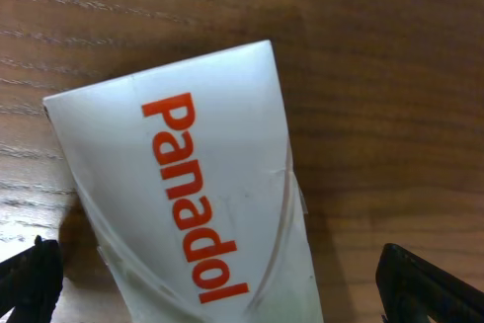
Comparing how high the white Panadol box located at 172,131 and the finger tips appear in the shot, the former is higher.
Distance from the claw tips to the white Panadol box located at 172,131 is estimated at 1.9 in.
